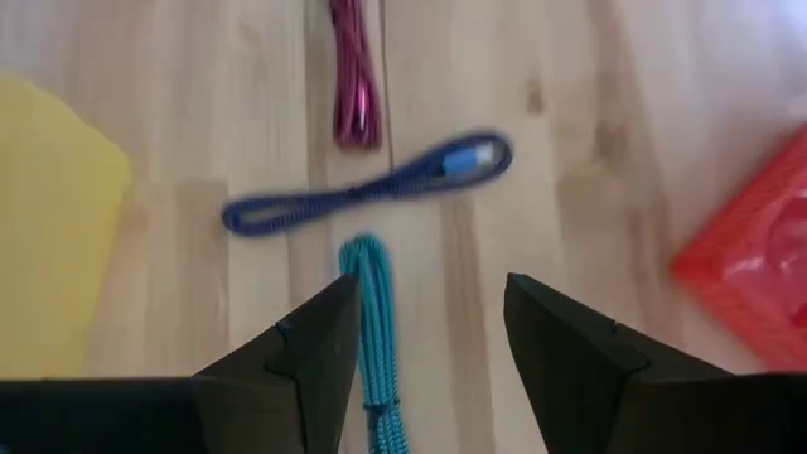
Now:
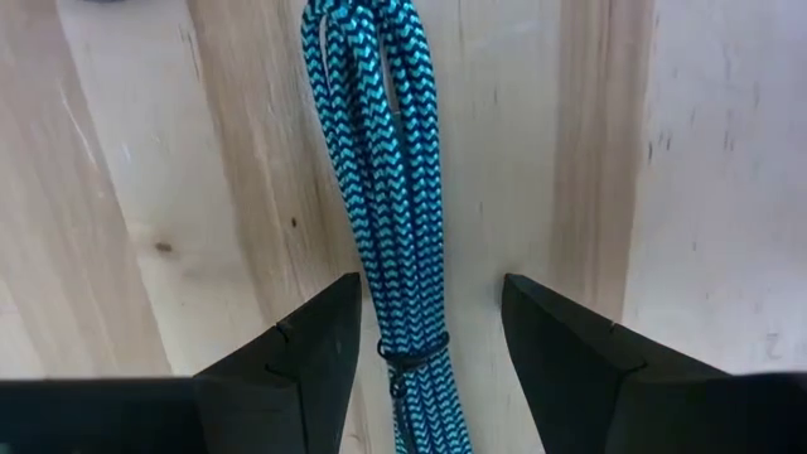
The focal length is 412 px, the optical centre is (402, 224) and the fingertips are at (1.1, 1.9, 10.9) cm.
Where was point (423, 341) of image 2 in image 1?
[387, 397]
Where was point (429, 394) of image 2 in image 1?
[390, 438]
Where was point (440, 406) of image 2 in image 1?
[396, 447]
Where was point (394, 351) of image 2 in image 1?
[370, 404]
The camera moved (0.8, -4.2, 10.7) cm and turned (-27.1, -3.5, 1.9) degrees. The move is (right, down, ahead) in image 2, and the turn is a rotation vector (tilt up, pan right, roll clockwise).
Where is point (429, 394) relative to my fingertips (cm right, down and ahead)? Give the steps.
Match in image 1: (390, 438)
Lens distortion: small
Without the rotation = (390, 438) rotated by (27.1, 3.5, -1.9) degrees = (419, 226)
Shift in y = 226 − 394 = -168 px
Pixels from centre = 226 − 224 = 2 px
Depth = (focal length × move down − pixels from centre × move ahead) ÷ shift = (412 × (-4.2) − 2 × 10.7) ÷ (-168) = (-1730.4 − 21.4) ÷ (-168) = -1751.8 ÷ (-168) = 10.4 cm
Right of the camera = (x − centre x) × depth ÷ focal length = (429 − 402) × 10.4 ÷ 412 = 0.7 cm
Down from the camera = (y − centre y) × depth ÷ focal length = (394 − 224) × 10.4 ÷ 412 = 4.3 cm
From the fingertips = (right, down, depth) − fingertips = (0.7, 4.3, 10.4) − (1.1, 1.9, 10.9) = (-0.4, 2.4, -0.5) cm
Between the fingers? no
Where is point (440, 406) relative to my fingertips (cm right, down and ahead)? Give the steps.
Match in image 1: (396, 447)
Lens distortion: small
Without the rotation = (396, 447) rotated by (27.1, 3.5, -1.9) degrees = (424, 233)
Shift in y = 233 − 406 = -173 px
Pixels from centre = 233 − 224 = 9 px
Depth = (focal length × move down − pixels from centre × move ahead) ÷ shift = (412 × (-4.2) − 9 × 10.7) ÷ (-173) = (-1730.4 − 96.3) ÷ (-173) = -1826.7 ÷ (-173) = 10.6 cm
Right of the camera = (x − centre x) × depth ÷ focal length = (440 − 402) × 10.6 ÷ 412 = 1.0 cm
Down from the camera = (y − centre y) × depth ÷ focal length = (406 − 224) × 10.6 ÷ 412 = 4.7 cm
From the fingertips = (right, down, depth) − fingertips = (1.0, 4.7, 10.6) − (1.1, 1.9, 10.9) = (-0.1, 2.8, -0.3) cm
Between the fingers? no
